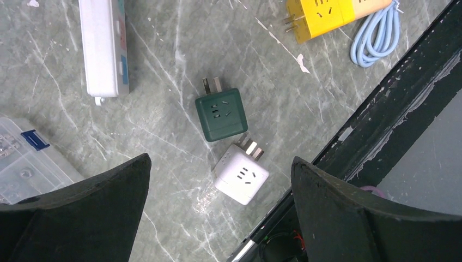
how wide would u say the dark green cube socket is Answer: 0.056 meters
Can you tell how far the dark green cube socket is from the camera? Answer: 0.288 meters
